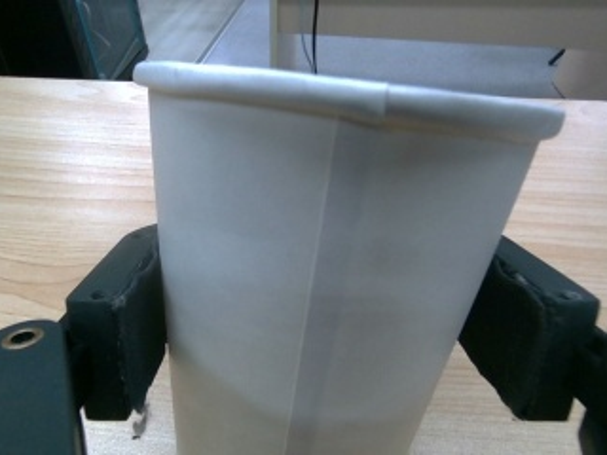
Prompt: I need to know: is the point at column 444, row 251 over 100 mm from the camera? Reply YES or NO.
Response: NO

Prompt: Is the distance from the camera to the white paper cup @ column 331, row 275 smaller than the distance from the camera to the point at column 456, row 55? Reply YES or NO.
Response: YES

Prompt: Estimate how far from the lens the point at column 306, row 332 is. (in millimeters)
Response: I'd say 64 mm.

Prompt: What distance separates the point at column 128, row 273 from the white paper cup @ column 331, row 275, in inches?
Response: About 1.5 in apart.

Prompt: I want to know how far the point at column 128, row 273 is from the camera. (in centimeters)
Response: I'd say 7.2 cm.

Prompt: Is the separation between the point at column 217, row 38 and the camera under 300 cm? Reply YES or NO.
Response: YES

